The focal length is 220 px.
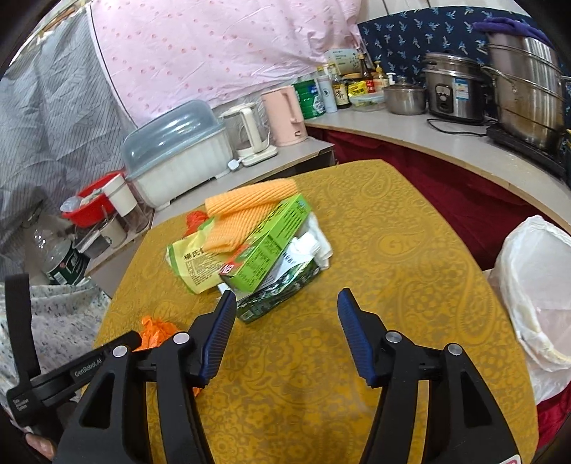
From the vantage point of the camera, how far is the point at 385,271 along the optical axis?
25.6 centimetres

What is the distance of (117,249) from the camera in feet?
1.976

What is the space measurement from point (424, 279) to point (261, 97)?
2.757ft

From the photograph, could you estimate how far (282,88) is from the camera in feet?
2.228

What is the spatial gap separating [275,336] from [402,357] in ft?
0.634

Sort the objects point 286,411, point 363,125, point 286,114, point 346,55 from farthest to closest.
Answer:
point 346,55
point 286,114
point 363,125
point 286,411

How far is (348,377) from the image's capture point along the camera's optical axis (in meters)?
0.177

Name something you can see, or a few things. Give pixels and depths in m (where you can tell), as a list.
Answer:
- orange foam sleeve [246, 204]: 0.296 m
- table [410, 250]: 0.266 m
- dark green carton [282, 289]: 0.242 m
- white bag [532, 286]
- yellow-green pouch [189, 264]: 0.292 m
- white kettle [246, 132]: 0.732 m

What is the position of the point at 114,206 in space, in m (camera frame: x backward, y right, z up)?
(-0.550, -0.558, 0.110)

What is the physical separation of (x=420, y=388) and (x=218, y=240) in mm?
281

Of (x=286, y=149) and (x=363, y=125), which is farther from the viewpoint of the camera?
(x=286, y=149)

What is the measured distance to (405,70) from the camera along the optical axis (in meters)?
0.780

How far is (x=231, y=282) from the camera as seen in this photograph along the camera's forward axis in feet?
0.736

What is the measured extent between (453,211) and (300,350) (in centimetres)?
60.3

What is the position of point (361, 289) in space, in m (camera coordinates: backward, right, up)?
(-0.247, 0.088, -0.059)

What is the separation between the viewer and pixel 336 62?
868mm

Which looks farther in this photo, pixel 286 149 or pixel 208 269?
pixel 286 149

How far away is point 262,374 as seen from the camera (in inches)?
8.01
